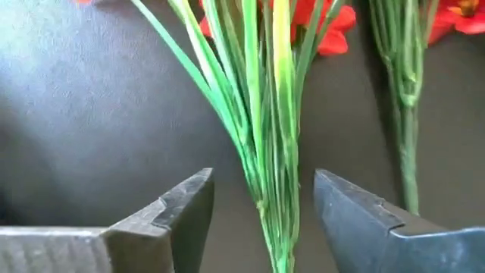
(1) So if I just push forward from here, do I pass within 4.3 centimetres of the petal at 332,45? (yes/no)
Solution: No.
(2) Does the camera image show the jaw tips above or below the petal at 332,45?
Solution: The jaw tips appear below the petal at 332,45 in the camera image.
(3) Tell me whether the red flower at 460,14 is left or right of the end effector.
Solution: I'd say right.
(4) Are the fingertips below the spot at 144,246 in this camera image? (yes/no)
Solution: No.
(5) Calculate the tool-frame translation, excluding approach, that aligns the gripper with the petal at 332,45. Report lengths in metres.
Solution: It's 0.027 metres right and 0.057 metres up.
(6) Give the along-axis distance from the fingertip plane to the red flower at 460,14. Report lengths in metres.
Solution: 0.021 metres in the pointing direction.
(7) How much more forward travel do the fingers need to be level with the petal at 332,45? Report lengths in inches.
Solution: Around 0.5 inches to go.
